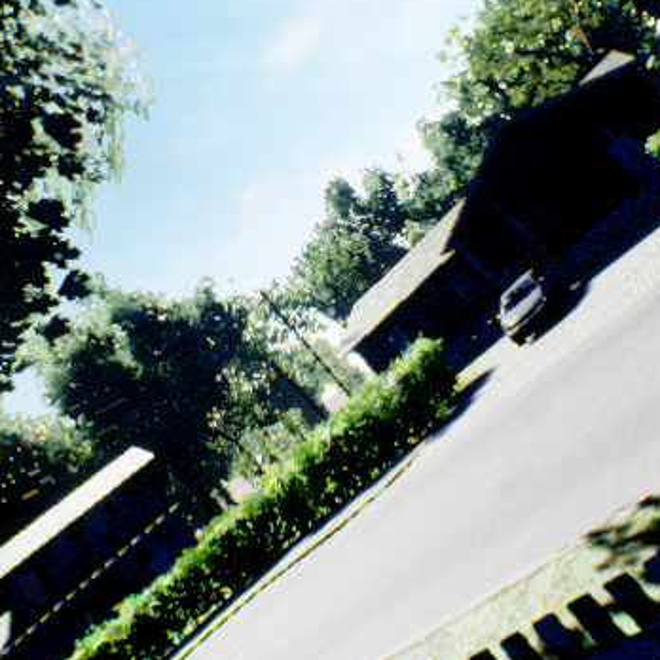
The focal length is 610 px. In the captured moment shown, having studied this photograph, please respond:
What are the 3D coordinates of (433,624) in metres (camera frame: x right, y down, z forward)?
(1.12, 3.20, 7.54)

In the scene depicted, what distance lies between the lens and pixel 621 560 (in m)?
5.63

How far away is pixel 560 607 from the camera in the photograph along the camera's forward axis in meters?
5.77

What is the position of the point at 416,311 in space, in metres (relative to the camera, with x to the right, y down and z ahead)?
(4.70, -1.23, 34.39)

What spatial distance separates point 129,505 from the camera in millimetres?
44991

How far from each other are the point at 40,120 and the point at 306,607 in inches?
555

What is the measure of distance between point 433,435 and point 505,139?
1338cm

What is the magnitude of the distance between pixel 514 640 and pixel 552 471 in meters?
6.39

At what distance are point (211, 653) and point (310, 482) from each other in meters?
6.57

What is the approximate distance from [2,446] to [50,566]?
40.2 m

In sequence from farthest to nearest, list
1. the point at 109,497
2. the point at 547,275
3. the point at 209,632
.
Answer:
the point at 109,497 → the point at 547,275 → the point at 209,632

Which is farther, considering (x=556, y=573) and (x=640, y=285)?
(x=640, y=285)

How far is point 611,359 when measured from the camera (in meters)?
11.4

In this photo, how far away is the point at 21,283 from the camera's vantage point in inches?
467

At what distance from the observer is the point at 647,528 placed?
572 cm

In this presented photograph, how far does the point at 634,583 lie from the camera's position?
9.06 feet

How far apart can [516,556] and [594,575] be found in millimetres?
1965

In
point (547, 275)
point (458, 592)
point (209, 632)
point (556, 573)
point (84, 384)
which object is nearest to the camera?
point (556, 573)

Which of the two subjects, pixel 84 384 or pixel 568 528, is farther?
pixel 84 384

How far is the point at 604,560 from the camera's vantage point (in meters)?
5.84

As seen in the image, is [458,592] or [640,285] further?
[640,285]

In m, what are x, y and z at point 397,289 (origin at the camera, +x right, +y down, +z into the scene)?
(3.78, -2.56, 35.27)

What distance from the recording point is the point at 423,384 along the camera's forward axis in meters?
22.8
